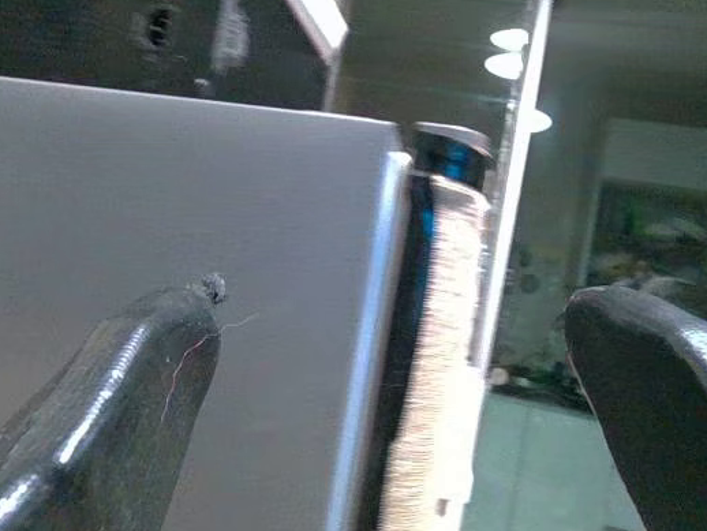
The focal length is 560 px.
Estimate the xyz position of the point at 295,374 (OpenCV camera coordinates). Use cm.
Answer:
(-2.8, 5.4, 27.7)

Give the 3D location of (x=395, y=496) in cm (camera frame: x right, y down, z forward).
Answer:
(2.1, 11.2, 27.2)

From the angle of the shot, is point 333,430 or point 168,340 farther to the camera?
point 333,430

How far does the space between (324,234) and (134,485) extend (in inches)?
8.46

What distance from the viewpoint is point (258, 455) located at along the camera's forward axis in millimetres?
278

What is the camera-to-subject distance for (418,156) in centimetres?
28.1

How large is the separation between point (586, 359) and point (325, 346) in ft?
0.635

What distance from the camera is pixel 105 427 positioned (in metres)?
0.061

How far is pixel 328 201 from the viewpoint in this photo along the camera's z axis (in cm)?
27.8

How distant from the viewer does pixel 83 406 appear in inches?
2.43

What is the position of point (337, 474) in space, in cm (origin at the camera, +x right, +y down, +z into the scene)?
(-0.7, 10.2, 27.4)

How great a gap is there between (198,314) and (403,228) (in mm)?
201

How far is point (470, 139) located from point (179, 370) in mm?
236

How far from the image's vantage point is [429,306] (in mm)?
275

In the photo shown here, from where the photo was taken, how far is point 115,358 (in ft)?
0.224

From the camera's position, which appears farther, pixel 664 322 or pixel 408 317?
pixel 408 317

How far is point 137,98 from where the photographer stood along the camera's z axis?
0.292m

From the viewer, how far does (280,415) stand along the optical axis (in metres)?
0.278

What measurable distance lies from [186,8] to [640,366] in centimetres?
41.3

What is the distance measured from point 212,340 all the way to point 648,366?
65 millimetres
